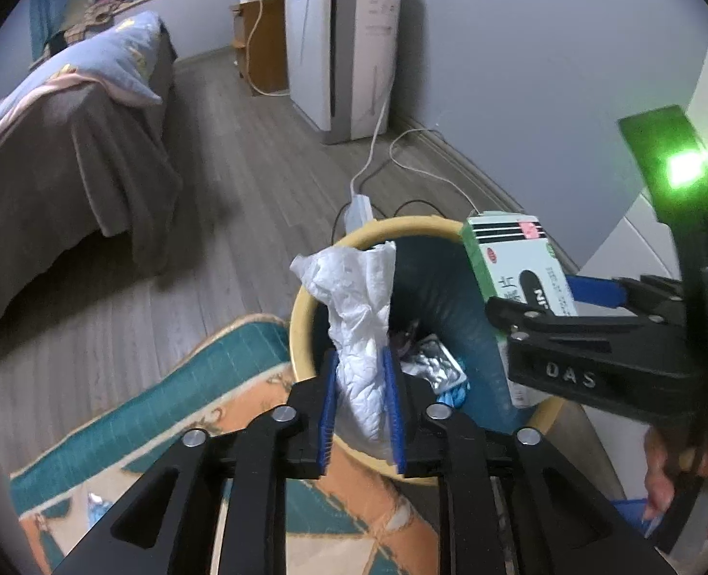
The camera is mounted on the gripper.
<question>I'd like the distance from the camera to the point at column 519, row 55. [millimetres] A rough figure will do. Don't use digits.</question>
<answer>three hundred ninety-nine millimetres</answer>
<question>Checking: how far is the point at column 120, row 206 from my camera right now? [millimetres] A rough figure will do. Don't use digits.</question>
<answer>four hundred twenty-four millimetres</answer>
<question>Where in the image can you see a shiny foil blister pack?</question>
<answer>column 435, row 365</answer>
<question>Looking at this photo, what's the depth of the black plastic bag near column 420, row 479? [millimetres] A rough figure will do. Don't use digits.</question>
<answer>not in frame</answer>
